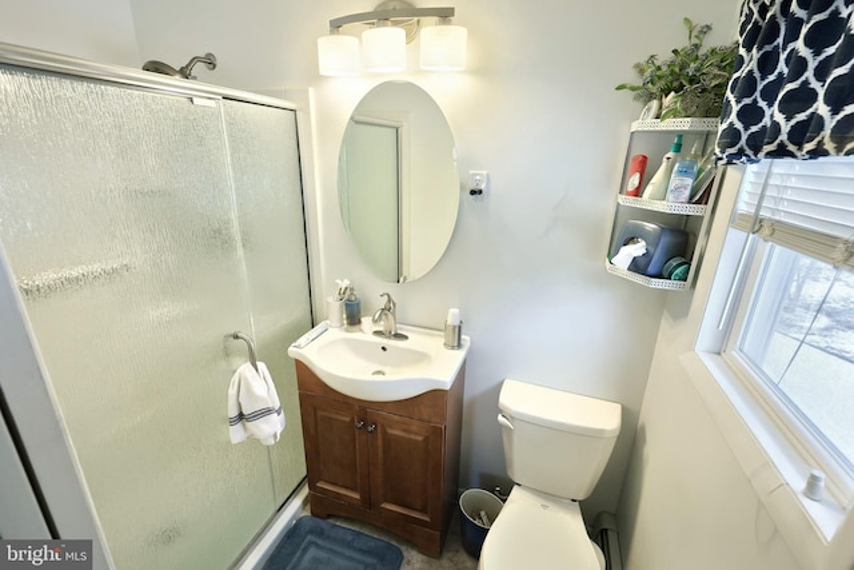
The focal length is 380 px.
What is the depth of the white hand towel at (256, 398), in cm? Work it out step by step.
Edges: (261, 362), (261, 444)
Actual span ≈ 28.9 cm
Apparent span = 444 − 362 = 82 px
Distance = focal length × actual span ÷ apparent span = 380 × 28.9 ÷ 82 = 133.9 cm
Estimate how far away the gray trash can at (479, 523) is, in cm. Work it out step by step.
Edges: (494, 493), (467, 553)
Actual span ≈ 29.4 cm
Apparent span = √((494 − 467)² + (553 − 493)²) = 66 px
Distance = focal length × actual span ÷ apparent span = 380 × 29.4 ÷ 66 = 169.3 cm
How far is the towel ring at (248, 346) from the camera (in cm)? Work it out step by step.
Edges: (231, 333), (258, 370)
Actual span ≈ 16.7 cm
Apparent span = √((258 − 231)² + (370 − 333)²) = 46 px
Distance = focal length × actual span ÷ apparent span = 380 × 16.7 ÷ 46 = 138.0 cm
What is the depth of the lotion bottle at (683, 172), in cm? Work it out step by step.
Edges: (695, 142), (678, 203)
Actual span ≈ 17.7 cm
Apparent span = √((695 − 678)² + (203 − 142)²) = 63 px
Distance = focal length × actual span ÷ apparent span = 380 × 17.7 ÷ 63 = 106.8 cm
